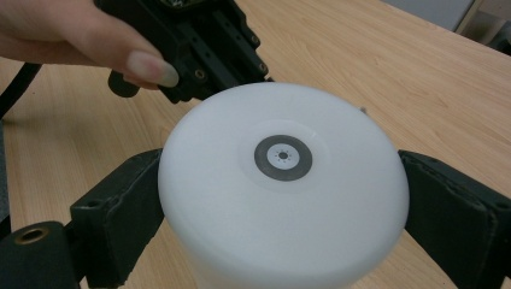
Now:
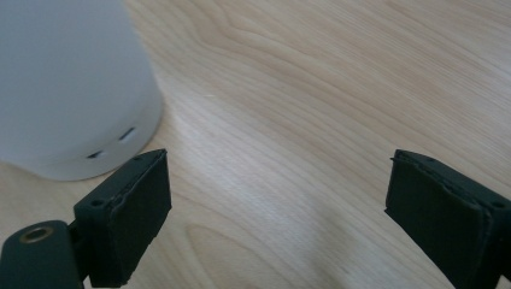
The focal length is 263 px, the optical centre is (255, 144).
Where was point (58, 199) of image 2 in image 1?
out of view
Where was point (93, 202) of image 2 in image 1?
on the gripper
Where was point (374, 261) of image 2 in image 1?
out of view
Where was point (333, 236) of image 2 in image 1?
out of view
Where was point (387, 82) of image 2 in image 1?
out of view
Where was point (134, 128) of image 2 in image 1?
out of view
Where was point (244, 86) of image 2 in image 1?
[404, 271]
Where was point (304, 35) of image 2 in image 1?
hidden
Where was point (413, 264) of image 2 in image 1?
out of view
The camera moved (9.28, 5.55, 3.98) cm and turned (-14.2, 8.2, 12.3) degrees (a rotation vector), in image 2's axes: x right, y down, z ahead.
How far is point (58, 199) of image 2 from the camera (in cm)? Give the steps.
Same point in image 1: out of view, so can't triangulate
Estimated depth ~ 12.9 cm
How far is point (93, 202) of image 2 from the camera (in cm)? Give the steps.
Same point in image 1: it moves with the camera, so can't triangulate
Estimated depth ~ 6.1 cm
